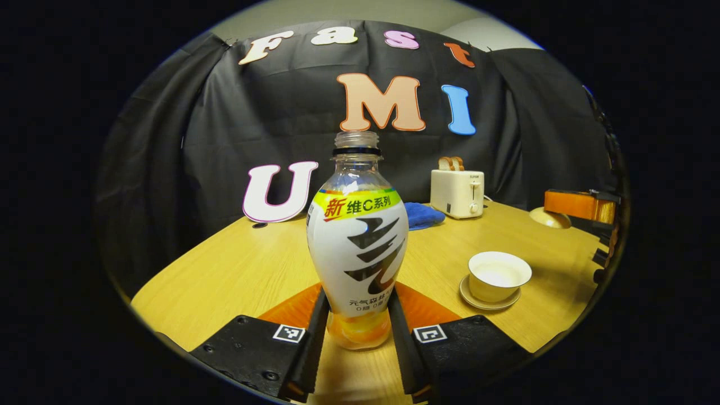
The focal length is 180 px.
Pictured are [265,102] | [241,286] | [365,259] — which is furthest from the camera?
[265,102]

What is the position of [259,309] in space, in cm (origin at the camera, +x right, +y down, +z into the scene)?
(-13.4, 16.0, 17.6)

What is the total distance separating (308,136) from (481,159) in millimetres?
862

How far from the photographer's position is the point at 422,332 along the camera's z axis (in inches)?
2.39

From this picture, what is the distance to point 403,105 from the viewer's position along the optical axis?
0.69m

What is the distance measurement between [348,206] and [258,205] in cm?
63.4

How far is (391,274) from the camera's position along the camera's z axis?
94 mm

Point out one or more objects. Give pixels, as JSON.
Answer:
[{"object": "lid", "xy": [549, 218]}, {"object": "uncapped water bottle", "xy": [358, 247]}, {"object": "open white teacup", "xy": [499, 275]}]

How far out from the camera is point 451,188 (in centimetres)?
52.3

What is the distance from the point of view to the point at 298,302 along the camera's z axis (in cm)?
9.7

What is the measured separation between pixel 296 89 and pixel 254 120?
25.1 cm

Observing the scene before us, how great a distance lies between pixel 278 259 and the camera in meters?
0.33

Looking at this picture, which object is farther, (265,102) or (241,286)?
(265,102)

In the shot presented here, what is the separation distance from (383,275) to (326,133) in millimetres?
741

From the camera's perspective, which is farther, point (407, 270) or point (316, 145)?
point (316, 145)

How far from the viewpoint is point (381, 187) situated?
0.296 feet

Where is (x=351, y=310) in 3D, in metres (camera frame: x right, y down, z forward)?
(-0.005, 0.078, 0.099)

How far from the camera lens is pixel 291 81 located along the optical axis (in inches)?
24.27
